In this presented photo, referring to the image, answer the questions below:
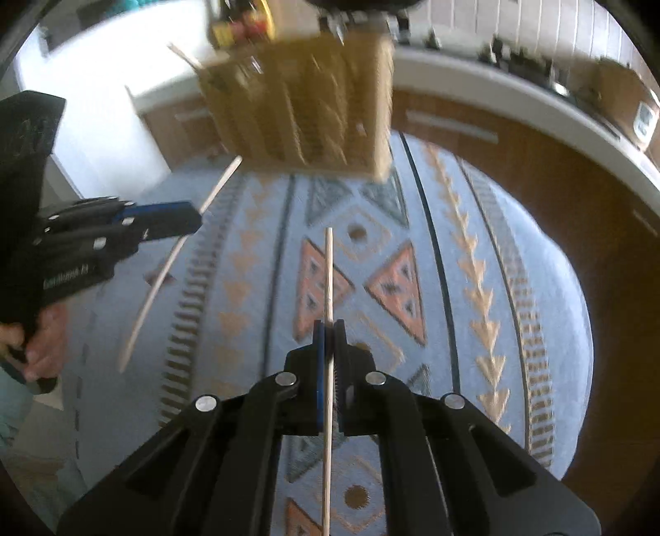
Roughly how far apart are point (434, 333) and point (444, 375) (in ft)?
0.103

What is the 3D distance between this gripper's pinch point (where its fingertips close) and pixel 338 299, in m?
0.060

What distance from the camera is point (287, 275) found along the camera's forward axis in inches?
7.95

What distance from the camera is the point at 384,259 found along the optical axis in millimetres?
201

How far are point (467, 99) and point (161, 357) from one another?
0.459 metres

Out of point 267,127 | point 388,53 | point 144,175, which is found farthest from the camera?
point 144,175

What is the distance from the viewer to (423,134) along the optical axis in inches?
13.11

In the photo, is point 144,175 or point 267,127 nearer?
point 267,127

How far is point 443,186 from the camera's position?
0.778ft

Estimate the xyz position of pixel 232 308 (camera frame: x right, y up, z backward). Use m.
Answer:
(-0.078, -0.032, -0.191)

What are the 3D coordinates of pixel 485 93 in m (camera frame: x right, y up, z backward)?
(0.208, 0.234, -0.230)

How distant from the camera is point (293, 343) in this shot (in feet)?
0.569

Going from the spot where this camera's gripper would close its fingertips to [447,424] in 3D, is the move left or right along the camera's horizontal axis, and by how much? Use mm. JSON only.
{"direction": "right", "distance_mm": 32}

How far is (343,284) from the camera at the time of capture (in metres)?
0.193

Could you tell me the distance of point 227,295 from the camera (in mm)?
198

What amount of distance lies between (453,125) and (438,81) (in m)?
0.076

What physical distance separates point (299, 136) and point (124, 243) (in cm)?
18.3

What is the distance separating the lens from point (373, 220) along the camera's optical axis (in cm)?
22.2

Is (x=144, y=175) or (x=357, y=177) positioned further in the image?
(x=144, y=175)

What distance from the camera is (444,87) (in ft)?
0.818

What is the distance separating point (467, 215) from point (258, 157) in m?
0.231

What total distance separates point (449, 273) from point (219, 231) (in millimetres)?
216

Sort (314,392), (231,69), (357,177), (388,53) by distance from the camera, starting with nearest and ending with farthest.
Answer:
1. (314,392)
2. (388,53)
3. (231,69)
4. (357,177)

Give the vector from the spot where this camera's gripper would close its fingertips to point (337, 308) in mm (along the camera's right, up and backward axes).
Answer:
(5, 7, -54)

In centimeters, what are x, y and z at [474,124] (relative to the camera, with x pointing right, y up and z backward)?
(21.4, 21.2, -28.5)

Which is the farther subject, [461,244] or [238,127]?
[238,127]

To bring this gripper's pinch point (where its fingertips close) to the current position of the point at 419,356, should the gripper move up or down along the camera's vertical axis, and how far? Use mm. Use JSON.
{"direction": "down", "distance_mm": 24}
